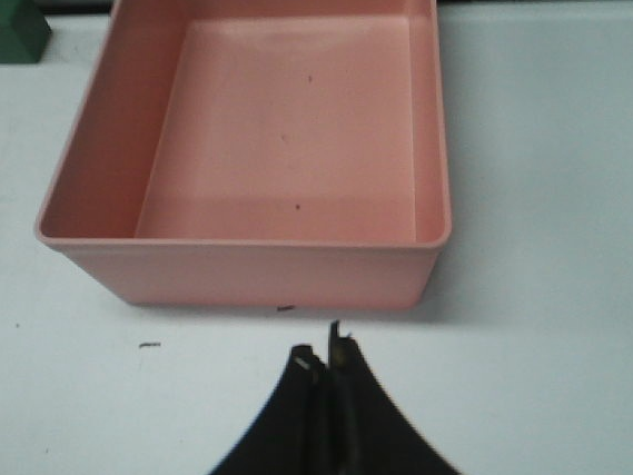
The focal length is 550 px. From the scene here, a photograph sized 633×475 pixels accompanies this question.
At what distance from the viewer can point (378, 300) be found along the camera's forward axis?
0.365 meters

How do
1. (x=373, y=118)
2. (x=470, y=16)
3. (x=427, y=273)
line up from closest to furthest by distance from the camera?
(x=427, y=273) < (x=373, y=118) < (x=470, y=16)

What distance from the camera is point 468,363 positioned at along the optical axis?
0.360 metres

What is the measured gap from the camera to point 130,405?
362 millimetres

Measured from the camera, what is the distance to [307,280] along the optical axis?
0.342 m

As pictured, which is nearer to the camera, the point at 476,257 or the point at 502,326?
the point at 502,326

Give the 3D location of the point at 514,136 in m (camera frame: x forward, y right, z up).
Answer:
(0.455, 0.164, 0.084)

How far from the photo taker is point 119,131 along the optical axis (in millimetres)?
407

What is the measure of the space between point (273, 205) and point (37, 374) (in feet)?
0.670

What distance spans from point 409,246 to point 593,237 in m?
0.186

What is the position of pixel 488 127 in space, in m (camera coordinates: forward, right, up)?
(0.462, 0.145, 0.092)

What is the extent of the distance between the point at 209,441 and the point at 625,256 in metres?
0.311

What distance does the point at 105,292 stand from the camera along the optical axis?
16.05 inches

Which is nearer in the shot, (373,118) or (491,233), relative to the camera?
(491,233)

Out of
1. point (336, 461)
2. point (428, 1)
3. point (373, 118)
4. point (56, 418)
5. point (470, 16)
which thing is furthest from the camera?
point (470, 16)

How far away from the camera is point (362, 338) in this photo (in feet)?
1.226

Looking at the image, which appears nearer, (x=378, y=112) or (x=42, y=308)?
(x=42, y=308)

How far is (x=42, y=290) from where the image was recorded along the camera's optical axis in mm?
412

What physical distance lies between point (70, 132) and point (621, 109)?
1.398 ft

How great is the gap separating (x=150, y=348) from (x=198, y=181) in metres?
0.142

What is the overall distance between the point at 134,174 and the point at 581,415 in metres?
0.354

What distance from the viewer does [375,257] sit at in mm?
306

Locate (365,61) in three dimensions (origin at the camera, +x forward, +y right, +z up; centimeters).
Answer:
(50.6, 4.5, 16.2)
